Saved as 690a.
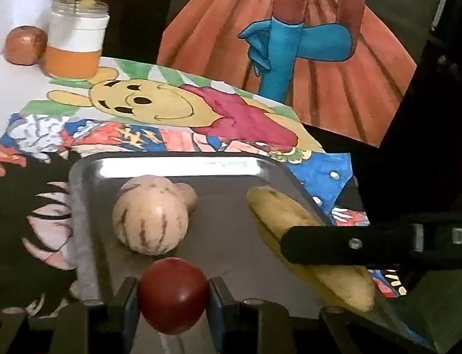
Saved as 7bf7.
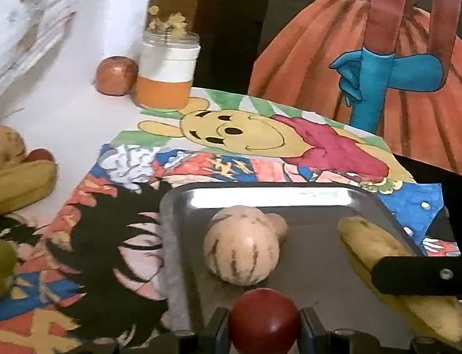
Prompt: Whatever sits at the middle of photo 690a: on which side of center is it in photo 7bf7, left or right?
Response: right

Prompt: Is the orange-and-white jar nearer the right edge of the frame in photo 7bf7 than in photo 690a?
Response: yes

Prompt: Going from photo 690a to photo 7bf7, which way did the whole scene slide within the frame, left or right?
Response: right

